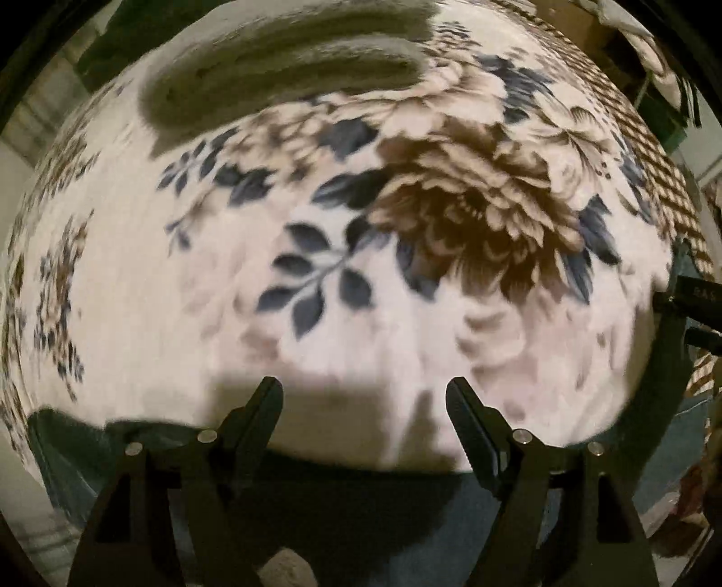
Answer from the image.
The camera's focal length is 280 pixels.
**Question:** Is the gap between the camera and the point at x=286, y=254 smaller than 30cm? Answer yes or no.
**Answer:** Yes.

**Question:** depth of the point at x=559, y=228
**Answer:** 17.1cm.

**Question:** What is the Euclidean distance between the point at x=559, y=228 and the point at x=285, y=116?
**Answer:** 26.8cm.

